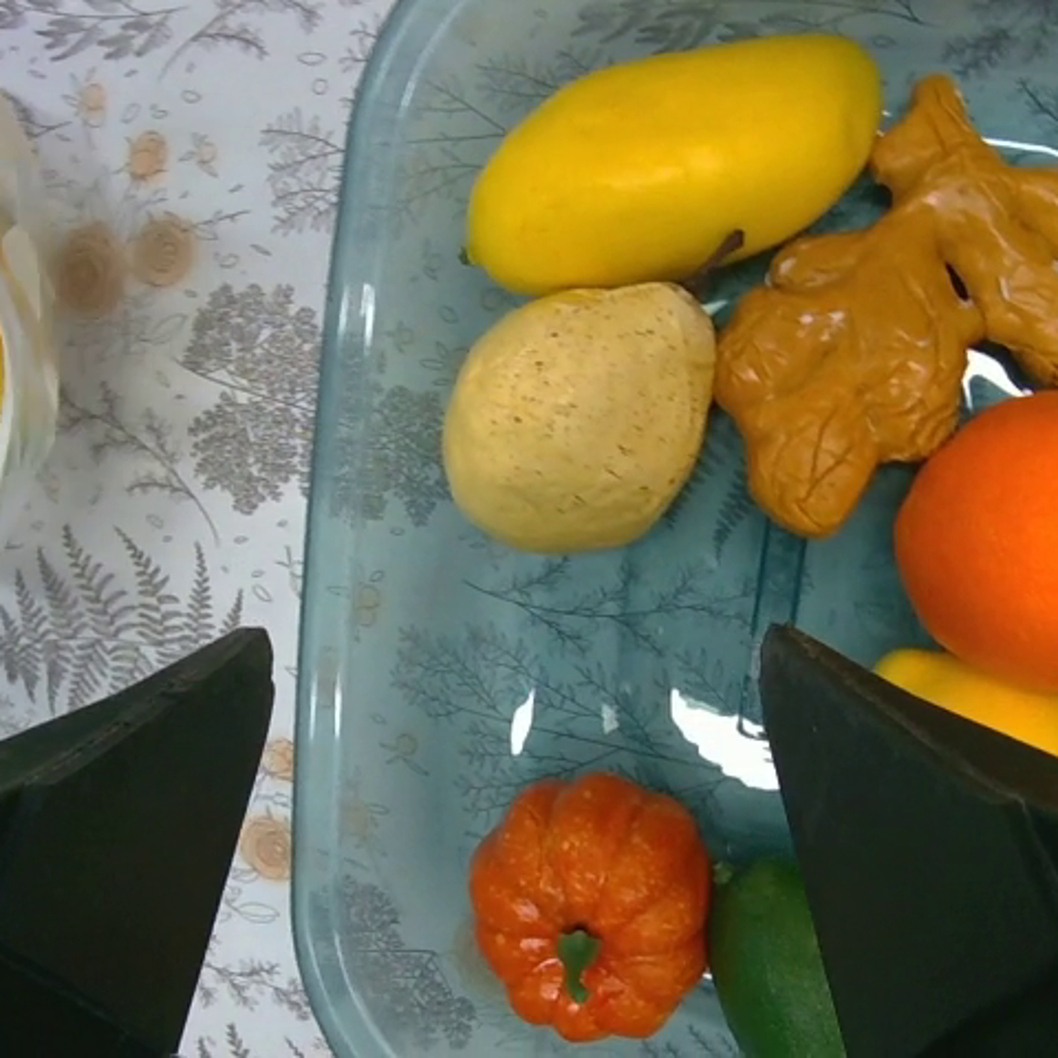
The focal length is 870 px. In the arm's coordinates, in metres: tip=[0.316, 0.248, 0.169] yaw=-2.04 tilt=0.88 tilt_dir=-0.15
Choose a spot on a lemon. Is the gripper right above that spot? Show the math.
Lemon: at (1048, 721)
Where the gripper would land: (681, 574)
Error right in the picture ≈ 0.101 m
Error up in the picture ≈ -0.029 m
Picture right, in the arm's axes = (cos(yaw), sin(yaw)) = (cos(-2.04), sin(-2.04)) = (-0.452, -0.892)
Picture up, in the arm's axes = (-sin(yaw), cos(yaw)) = (0.892, -0.452)
Move = error right × picture right + error up × picture up = 0.101 × (-0.452, -0.892) + (-0.029) × (0.892, -0.452) = (-0.072, -0.077) m
New position = tip + move = (0.316, 0.248) + (-0.072, -0.077) = (0.244, 0.171) m
Distance to move = √((-0.072)² + (-0.077)²) = 0.105 m
Lined up (within 0.02 m)? 0.105 ≥ 0.02, so no
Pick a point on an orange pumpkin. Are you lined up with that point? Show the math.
Orange pumpkin: at (589, 882)
Where the gripper would land: (681, 574)
Error right in the picture ≈ -0.016 m
Error up in the picture ≈ -0.086 m
Picture right, in the arm's axes = (cos(yaw), sin(yaw)) = (cos(-2.04), sin(-2.04)) = (-0.452, -0.892)
Picture up, in the arm's axes = (-sin(yaw), cos(yaw)) = (0.892, -0.452)
Move = error right × picture right + error up × picture up = -0.016 × (-0.452, -0.892) + (-0.086) × (0.892, -0.452) = (-0.069, 0.053) m
New position = tip + move = (0.316, 0.248) + (-0.069, 0.053) = (0.247, 0.301) m
Distance to move = √((-0.069)² + 0.053²) = 0.087 m
Lined up (within 0.02 m)? 0.087 ≥ 0.02, so no
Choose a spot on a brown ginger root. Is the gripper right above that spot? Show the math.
Brown ginger root: at (843, 358)
Where the gripper would land: (681, 574)
Error right in the picture ≈ 0.051 m
Error up in the picture ≈ 0.064 m
Picture right, in the arm's axes = (cos(yaw), sin(yaw)) = (cos(-2.04), sin(-2.04)) = (-0.452, -0.892)
Picture up, in the arm's axes = (-sin(yaw), cos(yaw)) = (0.892, -0.452)
Move = error right × picture right + error up × picture up = 0.051 × (-0.452, -0.892) + 0.064 × (0.892, -0.452) = (0.034, -0.074) m
New position = tip + move = (0.316, 0.248) + (0.034, -0.074) = (0.350, 0.174) m
Distance to move = √(0.034² + (-0.074)²) = 0.081 m
Lined up (within 0.02 m)? 0.081 ≥ 0.02, so no
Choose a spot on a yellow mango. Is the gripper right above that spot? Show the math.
Yellow mango: at (657, 155)
Where the gripper would land: (681, 574)
Error right in the picture ≈ 0.004 m
Error up in the picture ≈ 0.115 m
Picture right, in the arm's axes = (cos(yaw), sin(yaw)) = (cos(-2.04), sin(-2.04)) = (-0.452, -0.892)
Picture up, in the arm's axes = (-sin(yaw), cos(yaw)) = (0.892, -0.452)
Move = error right × picture right + error up × picture up = 0.004 × (-0.452, -0.892) + 0.115 × (0.892, -0.452) = (0.101, -0.056) m
New position = tip + move = (0.316, 0.248) + (0.101, -0.056) = (0.417, 0.192) m
Distance to move = √(0.101² + (-0.056)²) = 0.115 m
Lined up (within 0.02 m)? 0.115 ≥ 0.02, so no
